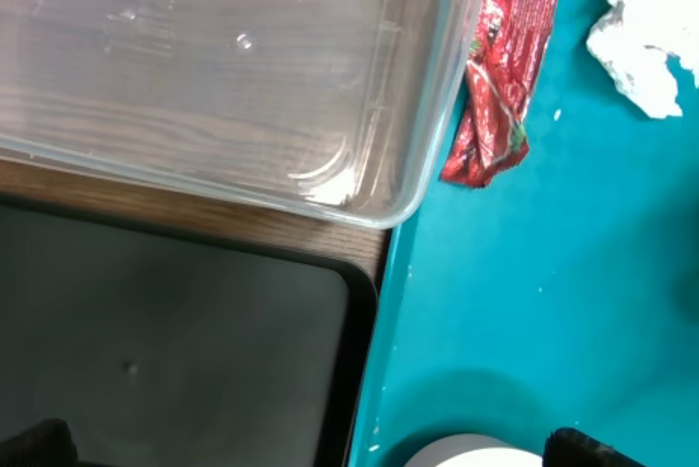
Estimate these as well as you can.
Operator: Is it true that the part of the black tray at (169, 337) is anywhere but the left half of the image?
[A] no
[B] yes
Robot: [A] no
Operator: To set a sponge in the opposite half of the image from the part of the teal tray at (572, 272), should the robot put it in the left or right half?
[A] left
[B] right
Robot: [A] left
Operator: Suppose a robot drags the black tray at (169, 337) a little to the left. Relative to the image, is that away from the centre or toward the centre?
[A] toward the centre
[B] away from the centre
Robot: [B] away from the centre
